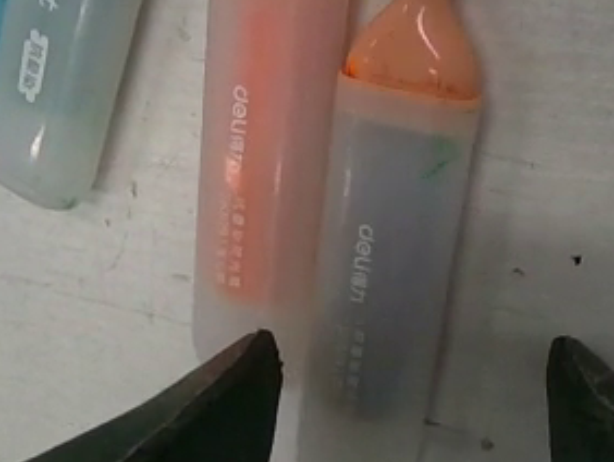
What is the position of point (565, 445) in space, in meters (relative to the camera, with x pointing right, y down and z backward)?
(0.041, 0.034, -0.130)

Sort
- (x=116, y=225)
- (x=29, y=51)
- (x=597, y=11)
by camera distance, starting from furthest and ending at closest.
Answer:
(x=116, y=225), (x=29, y=51), (x=597, y=11)

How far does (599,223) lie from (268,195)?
0.182 ft

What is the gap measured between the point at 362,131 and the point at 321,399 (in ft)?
0.164

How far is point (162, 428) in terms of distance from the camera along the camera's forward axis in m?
0.103

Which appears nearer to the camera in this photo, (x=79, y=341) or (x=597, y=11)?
(x=597, y=11)

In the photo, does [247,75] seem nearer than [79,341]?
Yes

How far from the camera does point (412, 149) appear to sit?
13.3cm

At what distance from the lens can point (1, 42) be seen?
166 millimetres

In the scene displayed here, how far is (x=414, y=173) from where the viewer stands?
13.4 centimetres

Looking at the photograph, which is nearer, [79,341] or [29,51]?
[29,51]

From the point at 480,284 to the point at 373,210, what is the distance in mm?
25

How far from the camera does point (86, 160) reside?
170 mm

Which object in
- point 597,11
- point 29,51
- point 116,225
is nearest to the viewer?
point 597,11

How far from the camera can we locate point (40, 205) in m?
0.190

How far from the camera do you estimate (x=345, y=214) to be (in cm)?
14.1

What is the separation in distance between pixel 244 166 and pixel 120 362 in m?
0.067

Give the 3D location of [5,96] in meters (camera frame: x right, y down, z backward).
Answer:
(-0.054, -0.024, -0.167)

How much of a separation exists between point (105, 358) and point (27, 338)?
2.2cm

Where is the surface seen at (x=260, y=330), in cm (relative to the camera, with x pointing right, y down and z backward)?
(-0.8, 1.7, -15.0)

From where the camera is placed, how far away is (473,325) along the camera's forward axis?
150 millimetres

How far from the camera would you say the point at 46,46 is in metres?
0.160

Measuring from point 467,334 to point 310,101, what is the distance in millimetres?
50
